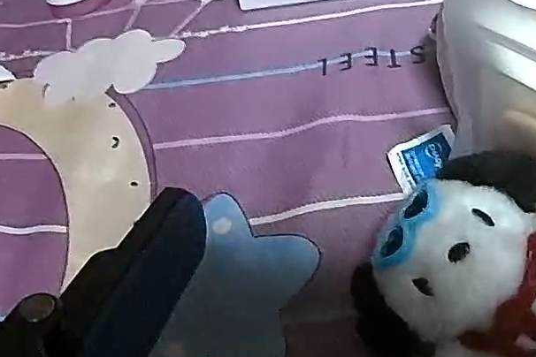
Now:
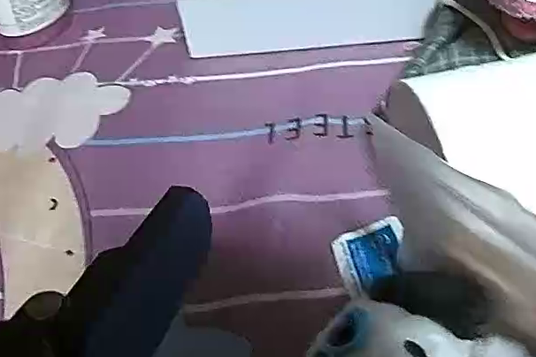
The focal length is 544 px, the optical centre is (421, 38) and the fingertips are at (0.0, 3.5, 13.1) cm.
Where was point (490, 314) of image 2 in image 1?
out of view
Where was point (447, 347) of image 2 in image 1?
[511, 214]
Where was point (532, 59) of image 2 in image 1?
out of view
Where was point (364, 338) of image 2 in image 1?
[435, 205]
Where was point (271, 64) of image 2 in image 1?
[319, 10]
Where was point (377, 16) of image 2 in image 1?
out of view
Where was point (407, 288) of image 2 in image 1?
[468, 168]
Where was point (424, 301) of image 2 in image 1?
[487, 172]
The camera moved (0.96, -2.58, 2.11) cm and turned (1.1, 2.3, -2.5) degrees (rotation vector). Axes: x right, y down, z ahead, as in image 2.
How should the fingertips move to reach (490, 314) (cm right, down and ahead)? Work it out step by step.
In image 1: out of view, so can't triangulate
Estimated depth ≈ 12.1 cm
Right of the camera ≈ 1.7 cm
Down from the camera ≈ 6.8 cm
Offset = (right, down, depth) - fingertips = (1.7, 6.8, 12.1) - (0.0, 3.5, 13.1) = (1.7, 3.3, -1.0) cm
Between the fingers? no
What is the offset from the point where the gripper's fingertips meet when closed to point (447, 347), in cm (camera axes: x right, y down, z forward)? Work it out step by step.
In image 1: (511, 214)
Lens distortion: too large to triangulate
Estimated depth ≈ 11.3 cm
Right of the camera ≈ 0.6 cm
Down from the camera ≈ 7.3 cm
Offset = (right, down, depth) - fingertips = (0.6, 7.3, 11.3) - (0.0, 3.5, 13.1) = (0.6, 3.8, -1.8) cm
Between the fingers? no
